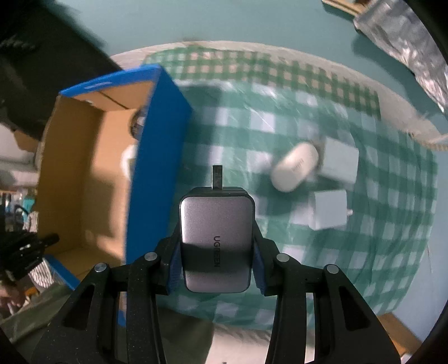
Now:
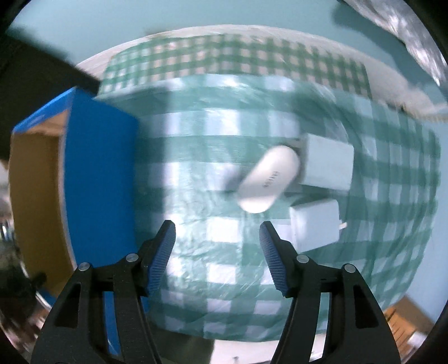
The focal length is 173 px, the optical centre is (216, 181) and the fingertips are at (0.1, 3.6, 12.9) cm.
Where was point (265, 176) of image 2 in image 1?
[293, 162]
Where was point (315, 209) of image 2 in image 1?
[328, 195]
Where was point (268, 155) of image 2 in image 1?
[296, 148]
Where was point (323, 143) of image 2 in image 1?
[337, 144]
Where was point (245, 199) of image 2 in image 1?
[276, 180]
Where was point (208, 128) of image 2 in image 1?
[251, 124]
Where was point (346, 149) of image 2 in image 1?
[353, 151]
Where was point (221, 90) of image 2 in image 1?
[262, 96]
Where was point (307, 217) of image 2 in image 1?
[322, 200]
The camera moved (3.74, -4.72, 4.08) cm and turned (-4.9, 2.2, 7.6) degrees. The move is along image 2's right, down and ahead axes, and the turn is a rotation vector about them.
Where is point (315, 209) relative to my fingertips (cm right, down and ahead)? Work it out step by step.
Same point in image 1: (328, 195)
Lens distortion: too large to triangulate
Depth by eye ≈ 15.1 cm
Right of the camera ≈ 9.8 cm
Down from the camera ≈ 2.8 cm
From the fingertips = (right, down, depth) − fingertips = (9.8, 2.8, 15.1) − (0.1, 3.6, 12.9) = (9.7, -0.8, 2.2) cm
Between the fingers? no
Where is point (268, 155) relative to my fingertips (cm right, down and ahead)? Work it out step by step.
Same point in image 1: (296, 148)
Lens distortion: too large to triangulate
Depth by eye ≈ 15.8 cm
Right of the camera ≈ 5.0 cm
Down from the camera ≈ -2.4 cm
From the fingertips = (right, down, depth) − fingertips = (5.0, -2.4, 15.8) − (0.1, 3.6, 12.9) = (4.9, -6.0, 2.9) cm
Between the fingers? no
